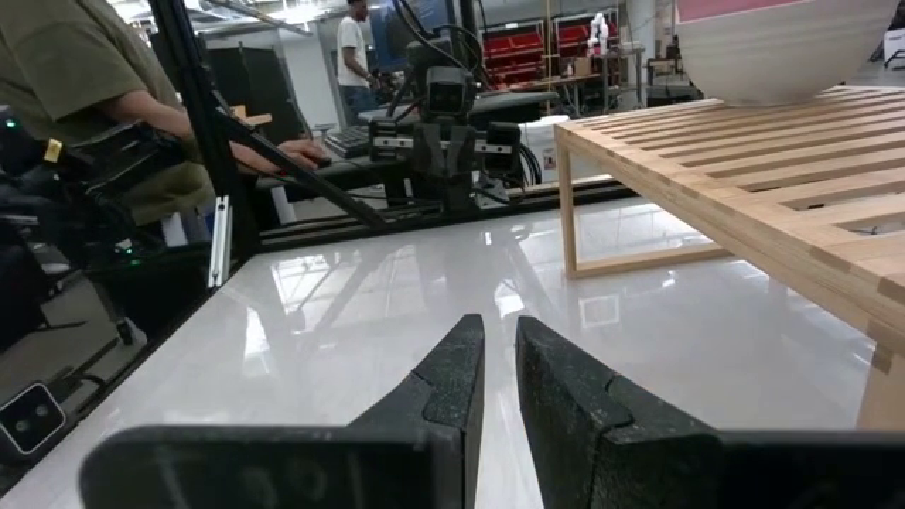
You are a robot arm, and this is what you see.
Aiming the end effector at the cream bowl at 768,55 requires, in the camera image, a move up.
The cream bowl at 768,55 lies to the gripper's right.
The approach-axis offset between the TCP and the cream bowl at 768,55 is 29.4 centimetres.
